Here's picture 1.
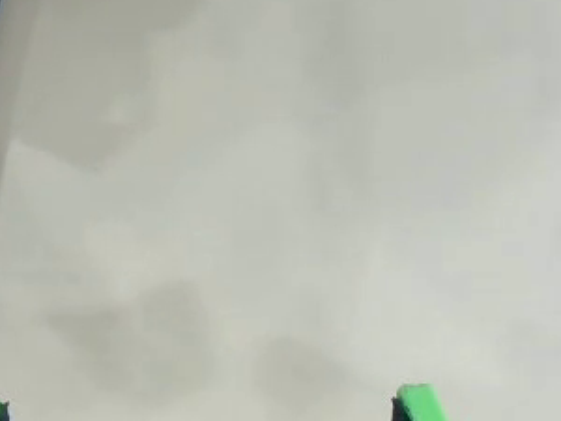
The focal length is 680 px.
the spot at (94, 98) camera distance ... 24.0 centimetres
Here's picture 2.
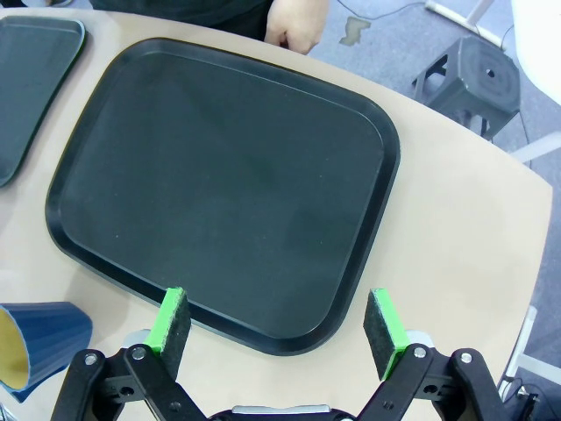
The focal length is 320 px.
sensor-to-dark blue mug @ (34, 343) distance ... 18.9 centimetres
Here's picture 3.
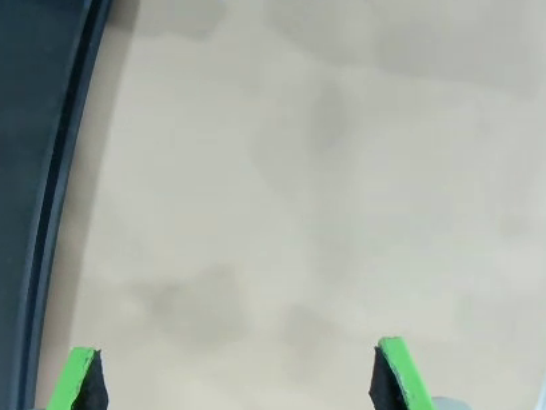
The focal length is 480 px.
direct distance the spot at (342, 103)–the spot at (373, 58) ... 3.3 centimetres
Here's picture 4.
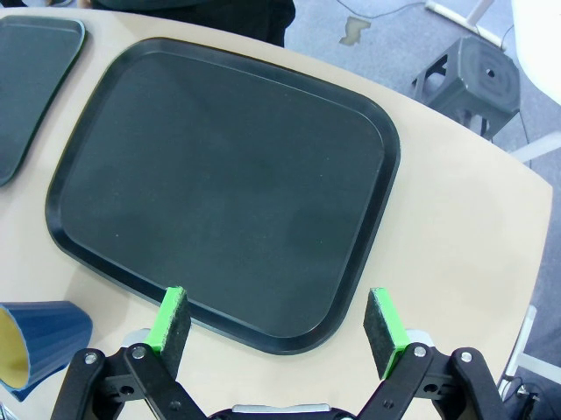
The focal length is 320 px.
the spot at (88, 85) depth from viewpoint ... 32.3 centimetres
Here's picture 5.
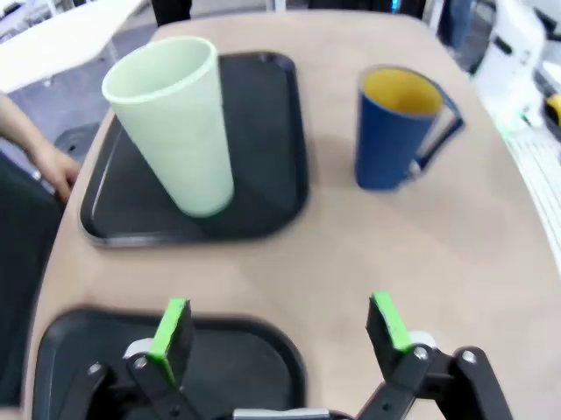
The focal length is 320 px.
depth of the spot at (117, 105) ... 18.7 centimetres
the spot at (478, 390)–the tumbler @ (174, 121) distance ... 22.1 centimetres
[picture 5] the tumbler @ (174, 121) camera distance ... 20.5 centimetres
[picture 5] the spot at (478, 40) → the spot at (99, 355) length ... 344.3 centimetres
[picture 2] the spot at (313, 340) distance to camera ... 27.8 centimetres
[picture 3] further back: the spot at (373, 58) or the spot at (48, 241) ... the spot at (373, 58)
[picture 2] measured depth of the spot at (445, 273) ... 29.8 centimetres
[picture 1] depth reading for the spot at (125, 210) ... 24.1 centimetres
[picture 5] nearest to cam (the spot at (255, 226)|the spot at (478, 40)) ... the spot at (255, 226)
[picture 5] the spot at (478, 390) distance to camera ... 6.9 centimetres
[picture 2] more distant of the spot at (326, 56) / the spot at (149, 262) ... the spot at (326, 56)
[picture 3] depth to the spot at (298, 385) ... 24.9 centimetres
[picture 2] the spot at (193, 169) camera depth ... 30.7 centimetres
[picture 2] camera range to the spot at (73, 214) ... 30.3 centimetres
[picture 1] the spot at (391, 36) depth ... 26.0 centimetres
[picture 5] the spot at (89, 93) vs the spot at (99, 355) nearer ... the spot at (99, 355)
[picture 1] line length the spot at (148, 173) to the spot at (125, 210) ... 1.6 centimetres
